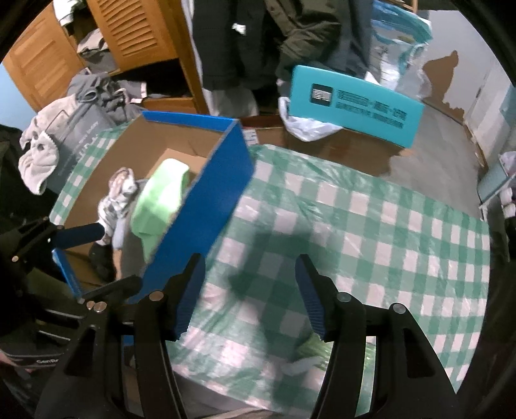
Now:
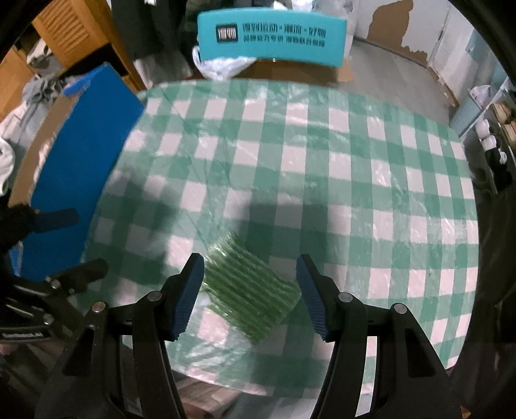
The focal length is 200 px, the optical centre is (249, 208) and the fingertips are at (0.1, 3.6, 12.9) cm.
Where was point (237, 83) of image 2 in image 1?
[347, 172]
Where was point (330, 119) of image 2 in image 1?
[410, 220]
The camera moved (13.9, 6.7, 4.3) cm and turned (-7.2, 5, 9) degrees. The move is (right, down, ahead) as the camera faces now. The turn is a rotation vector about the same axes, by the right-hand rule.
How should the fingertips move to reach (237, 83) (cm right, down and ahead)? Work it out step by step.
In image 1: (347, 172)
Lens distortion: too large to triangulate
Depth by eye ≈ 25.7 cm
Right of the camera ≈ -1.8 cm
Down from the camera ≈ -18.8 cm
Offset = (right, down, depth) - fingertips = (-1.8, -18.8, 25.7) - (0.1, 3.6, 12.9) = (-1.9, -22.4, 12.8) cm
If I closed now, would that point be between the fingertips? no
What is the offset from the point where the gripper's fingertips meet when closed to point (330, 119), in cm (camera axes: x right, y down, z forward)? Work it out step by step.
In image 1: (410, 220)
Lens distortion: too large to triangulate
Depth by eye ≈ 23.7 cm
Right of the camera ≈ 11.1 cm
Down from the camera ≈ -12.1 cm
Offset = (right, down, depth) - fingertips = (11.1, -12.1, 23.7) - (0.1, 3.6, 12.9) = (11.0, -15.7, 10.8) cm
If I closed now, would that point be between the fingertips? no
